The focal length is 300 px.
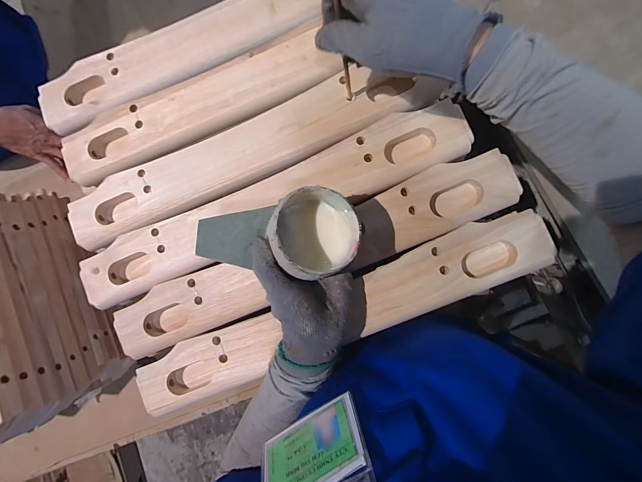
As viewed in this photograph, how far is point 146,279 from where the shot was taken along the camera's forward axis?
366mm

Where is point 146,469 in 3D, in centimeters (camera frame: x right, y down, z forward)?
(-79.2, 103.6, 136.9)

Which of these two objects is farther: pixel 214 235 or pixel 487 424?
pixel 214 235

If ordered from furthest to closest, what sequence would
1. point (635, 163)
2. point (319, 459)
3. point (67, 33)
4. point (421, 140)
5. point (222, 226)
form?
point (67, 33) → point (421, 140) → point (222, 226) → point (319, 459) → point (635, 163)

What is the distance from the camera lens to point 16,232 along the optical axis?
39.5cm

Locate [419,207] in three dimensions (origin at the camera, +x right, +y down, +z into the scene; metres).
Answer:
(0.109, -0.037, 0.334)

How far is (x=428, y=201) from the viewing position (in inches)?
13.10

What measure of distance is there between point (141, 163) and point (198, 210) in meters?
0.101

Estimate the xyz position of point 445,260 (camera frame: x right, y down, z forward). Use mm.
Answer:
(135, 22, 329)

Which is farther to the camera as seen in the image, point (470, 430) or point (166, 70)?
point (166, 70)

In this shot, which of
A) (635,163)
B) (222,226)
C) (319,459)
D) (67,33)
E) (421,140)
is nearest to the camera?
(635,163)

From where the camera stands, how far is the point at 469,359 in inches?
10.24

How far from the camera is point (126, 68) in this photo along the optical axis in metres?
0.384

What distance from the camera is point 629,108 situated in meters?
0.197

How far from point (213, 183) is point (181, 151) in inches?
2.35

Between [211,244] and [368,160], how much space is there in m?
0.195

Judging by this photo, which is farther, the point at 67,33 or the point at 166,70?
the point at 67,33

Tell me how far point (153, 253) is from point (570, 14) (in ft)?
2.062

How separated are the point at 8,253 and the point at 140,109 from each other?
0.801 ft

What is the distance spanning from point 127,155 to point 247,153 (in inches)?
6.29

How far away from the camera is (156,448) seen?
54.02 inches

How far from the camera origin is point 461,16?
0.201 meters

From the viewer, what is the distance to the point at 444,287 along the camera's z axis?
0.328m
